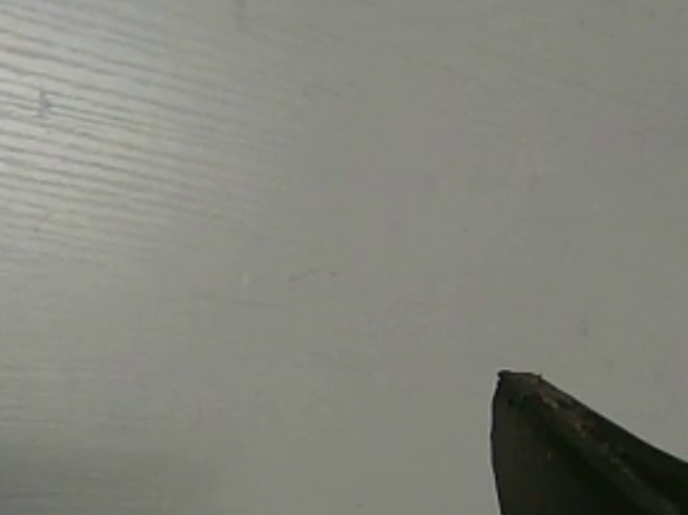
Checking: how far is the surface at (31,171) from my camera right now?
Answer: 9.7 in
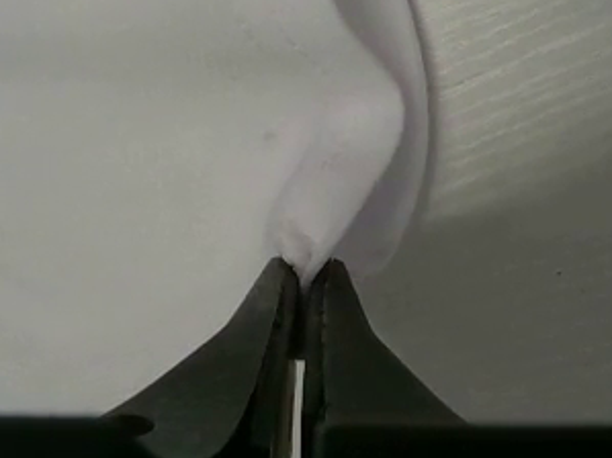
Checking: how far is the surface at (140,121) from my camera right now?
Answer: 6.5 in
